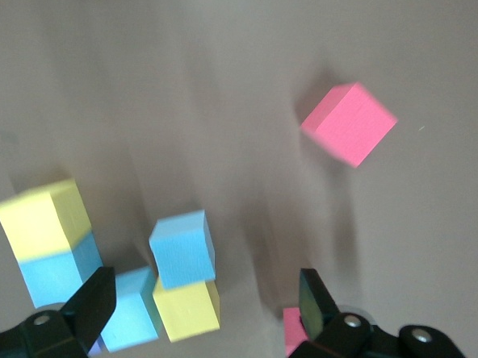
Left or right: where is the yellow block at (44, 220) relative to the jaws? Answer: Left
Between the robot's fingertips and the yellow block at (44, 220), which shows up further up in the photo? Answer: The yellow block at (44, 220)
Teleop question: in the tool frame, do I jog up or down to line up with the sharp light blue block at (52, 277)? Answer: Down
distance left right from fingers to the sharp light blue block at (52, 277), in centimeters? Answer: Left by 17.9 centimeters
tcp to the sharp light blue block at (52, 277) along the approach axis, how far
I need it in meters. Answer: 0.166 meters
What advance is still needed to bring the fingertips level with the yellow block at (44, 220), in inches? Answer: 6.2 inches
